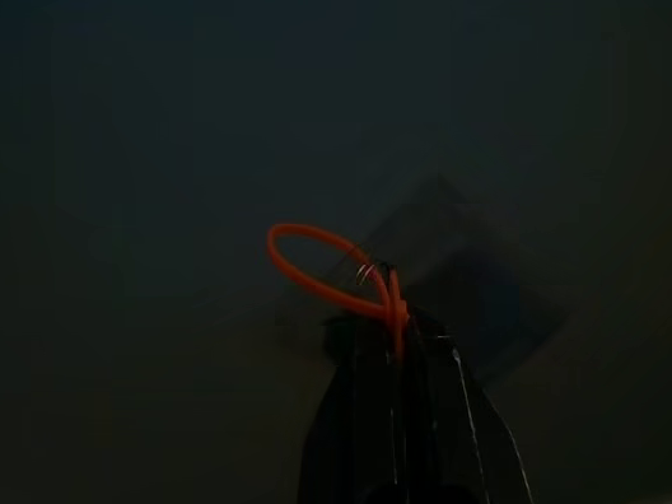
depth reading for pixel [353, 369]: 0.084 meters
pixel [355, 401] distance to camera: 0.077 meters
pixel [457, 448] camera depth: 0.068 meters
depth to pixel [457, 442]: 0.069 meters
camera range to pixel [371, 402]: 0.076 meters
